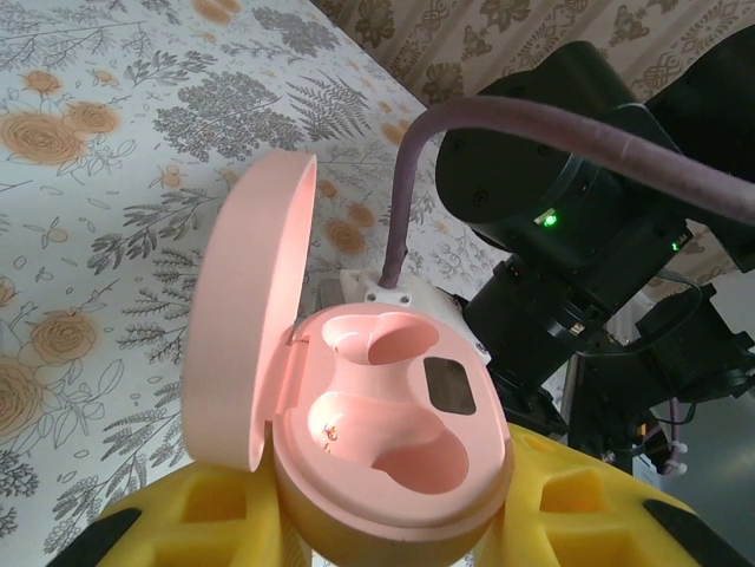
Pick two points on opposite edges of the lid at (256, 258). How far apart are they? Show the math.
True span ≈ 4.9 cm
Edge pixels: (208, 461), (282, 150)
Span in the image = √((282 - 208)² + (461 - 150)²) = 320 px
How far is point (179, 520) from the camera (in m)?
0.06
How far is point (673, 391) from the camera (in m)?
0.42
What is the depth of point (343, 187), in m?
0.44
